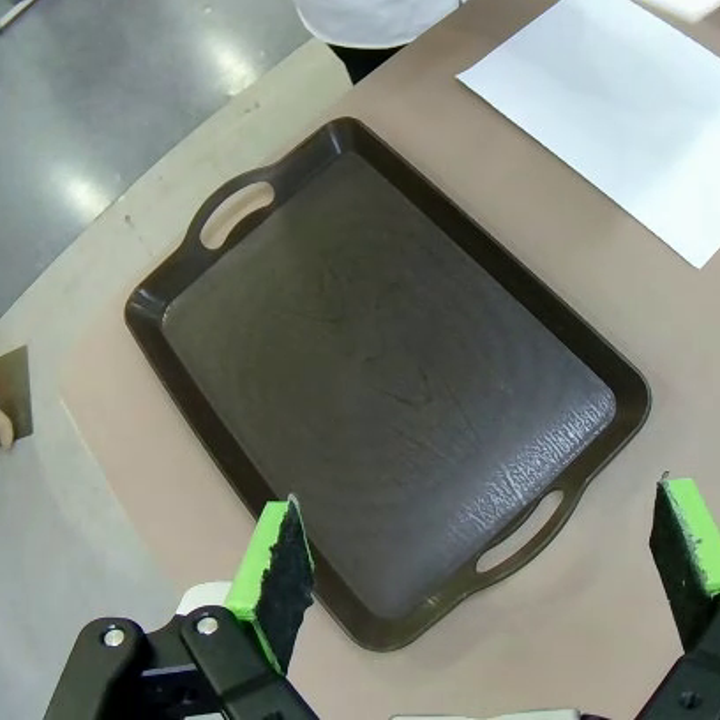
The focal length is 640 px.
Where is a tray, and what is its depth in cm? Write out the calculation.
Pixel: (360, 357)
Opposite edges: (251, 508), (496, 242)
Size in the image = sqrt((496 - 251)**2 + (508 - 242)**2) = 362 px
Physical size ~ 29.2 cm
Depth = focal length * physical size / size in the image = 640 * 29.2 / 362 = 51.6 cm
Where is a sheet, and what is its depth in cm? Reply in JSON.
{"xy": [650, 115], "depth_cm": 57.1}
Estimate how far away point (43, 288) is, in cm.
167.1
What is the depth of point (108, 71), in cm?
199.7
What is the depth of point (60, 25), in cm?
218.3
